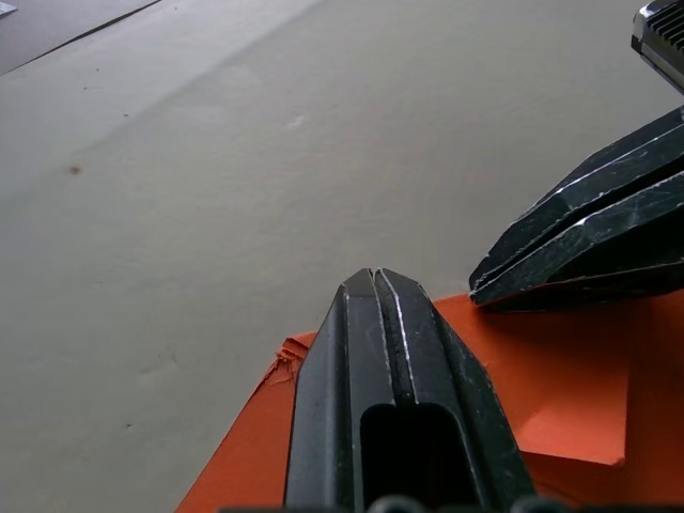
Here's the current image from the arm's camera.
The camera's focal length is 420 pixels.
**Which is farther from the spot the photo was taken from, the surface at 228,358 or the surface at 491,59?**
surface at 491,59

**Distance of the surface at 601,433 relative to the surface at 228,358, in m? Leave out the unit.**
0.081

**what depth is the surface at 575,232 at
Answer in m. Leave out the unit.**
0.088

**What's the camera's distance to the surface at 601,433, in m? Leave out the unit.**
0.088

